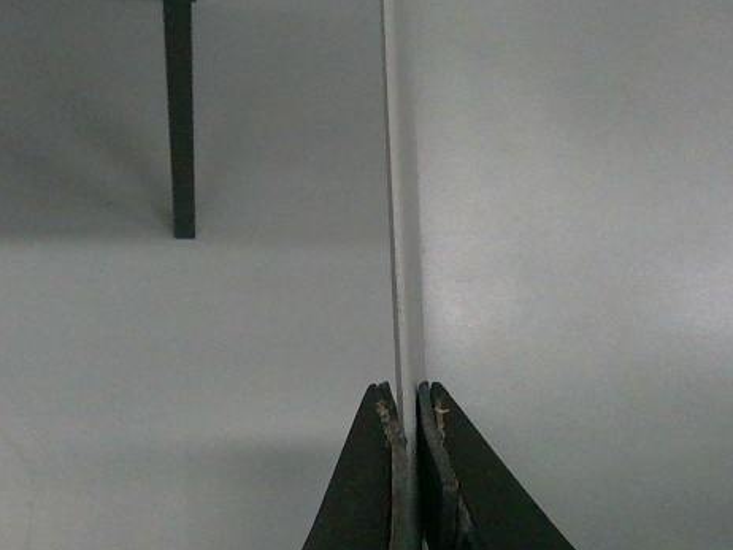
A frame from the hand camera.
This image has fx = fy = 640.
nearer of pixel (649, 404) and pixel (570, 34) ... pixel (649, 404)
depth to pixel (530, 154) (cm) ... 12
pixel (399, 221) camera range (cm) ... 11
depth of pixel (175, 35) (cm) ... 78
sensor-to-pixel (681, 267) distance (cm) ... 12
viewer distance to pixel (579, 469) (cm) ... 11
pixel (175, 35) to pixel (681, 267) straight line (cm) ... 79
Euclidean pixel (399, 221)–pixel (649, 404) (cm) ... 5
